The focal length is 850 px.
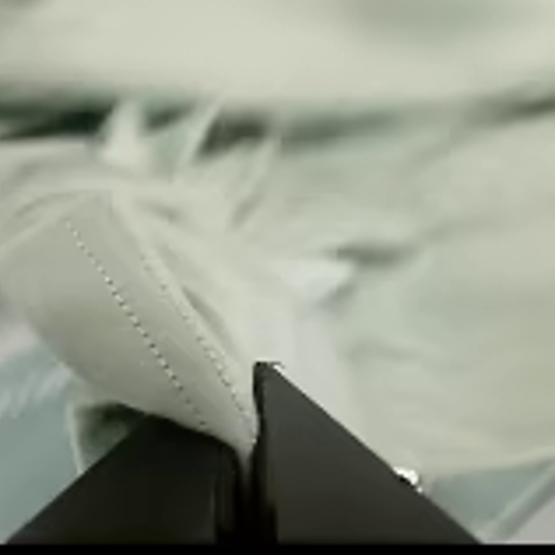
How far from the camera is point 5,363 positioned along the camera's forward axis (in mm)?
390

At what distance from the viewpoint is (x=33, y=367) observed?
0.400 meters

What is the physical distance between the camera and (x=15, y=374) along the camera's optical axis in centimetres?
39.4

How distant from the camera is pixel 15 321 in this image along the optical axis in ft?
1.290

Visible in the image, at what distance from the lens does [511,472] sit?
0.645m

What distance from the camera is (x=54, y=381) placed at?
407 mm

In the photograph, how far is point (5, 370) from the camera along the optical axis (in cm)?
39.1

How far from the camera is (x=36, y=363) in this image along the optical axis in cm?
40.1

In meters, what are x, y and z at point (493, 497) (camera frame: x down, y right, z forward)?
(0.162, 0.159, 0.629)

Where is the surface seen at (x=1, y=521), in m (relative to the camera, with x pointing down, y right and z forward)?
(0.115, -0.129, 0.393)

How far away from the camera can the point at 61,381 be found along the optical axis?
1.343ft
